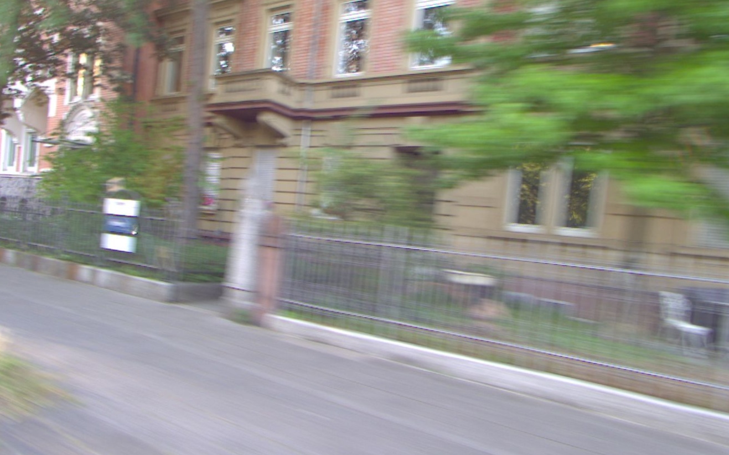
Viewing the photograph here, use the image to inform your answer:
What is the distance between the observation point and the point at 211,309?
318 inches

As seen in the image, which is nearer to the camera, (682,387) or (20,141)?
(682,387)

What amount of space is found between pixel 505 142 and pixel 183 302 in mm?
5574

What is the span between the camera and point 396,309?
706cm

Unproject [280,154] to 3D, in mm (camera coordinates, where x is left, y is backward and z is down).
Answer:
(2305, -15046, -1910)

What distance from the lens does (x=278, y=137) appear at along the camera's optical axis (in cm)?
1518

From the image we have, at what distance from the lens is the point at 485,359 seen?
553 cm

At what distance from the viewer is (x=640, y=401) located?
4510 millimetres

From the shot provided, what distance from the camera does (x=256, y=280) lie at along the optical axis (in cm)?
730

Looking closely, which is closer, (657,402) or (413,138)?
(657,402)

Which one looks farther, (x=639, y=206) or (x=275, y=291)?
(x=275, y=291)

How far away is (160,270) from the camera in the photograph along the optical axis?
8.50 metres

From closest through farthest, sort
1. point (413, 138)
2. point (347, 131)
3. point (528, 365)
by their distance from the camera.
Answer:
point (528, 365), point (413, 138), point (347, 131)

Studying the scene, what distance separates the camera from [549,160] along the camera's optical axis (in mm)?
7527

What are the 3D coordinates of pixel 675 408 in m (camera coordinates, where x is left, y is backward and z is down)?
(-2.53, -4.37, 1.42)

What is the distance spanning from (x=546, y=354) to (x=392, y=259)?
2.09 metres

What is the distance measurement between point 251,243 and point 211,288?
2.28 m

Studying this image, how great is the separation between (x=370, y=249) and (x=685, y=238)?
6.04 m

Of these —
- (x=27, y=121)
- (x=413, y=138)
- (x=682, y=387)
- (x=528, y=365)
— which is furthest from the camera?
(x=27, y=121)

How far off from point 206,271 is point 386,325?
4.31 meters

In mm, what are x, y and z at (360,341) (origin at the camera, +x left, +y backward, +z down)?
(49, -6151, 1257)

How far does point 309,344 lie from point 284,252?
1248 mm

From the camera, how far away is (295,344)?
6.24 meters
